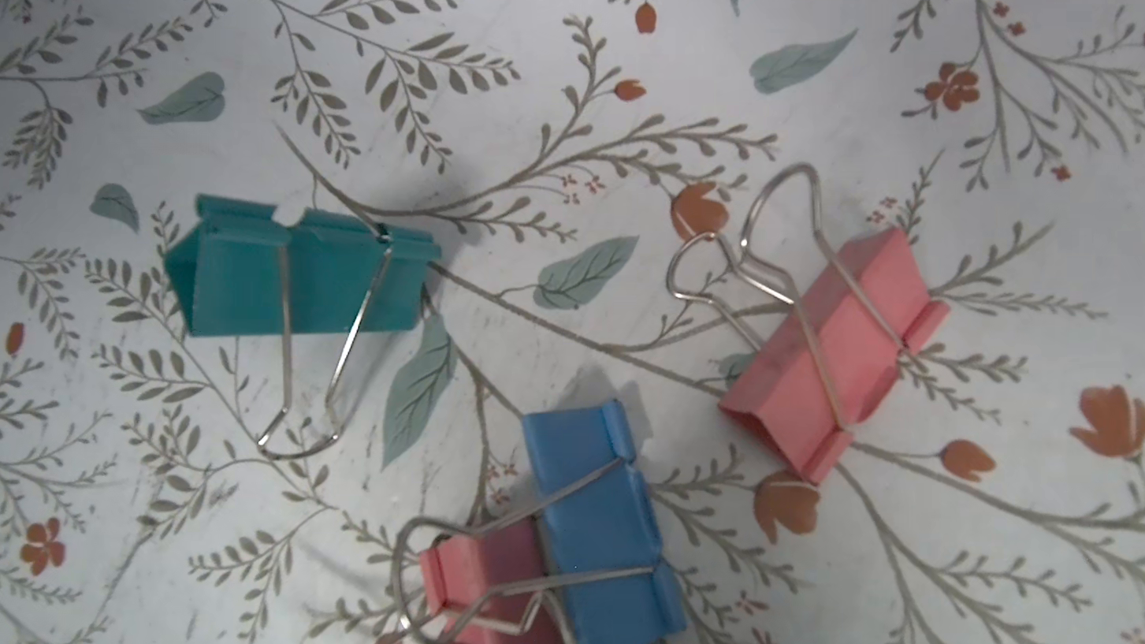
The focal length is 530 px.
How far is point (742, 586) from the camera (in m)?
0.12
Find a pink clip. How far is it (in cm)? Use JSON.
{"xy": [832, 350], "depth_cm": 11.8}
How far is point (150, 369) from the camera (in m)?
0.16
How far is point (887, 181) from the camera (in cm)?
13.8
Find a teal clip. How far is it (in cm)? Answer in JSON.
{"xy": [302, 279], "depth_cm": 11.7}
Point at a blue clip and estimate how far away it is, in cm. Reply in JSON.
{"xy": [593, 534], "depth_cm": 11.4}
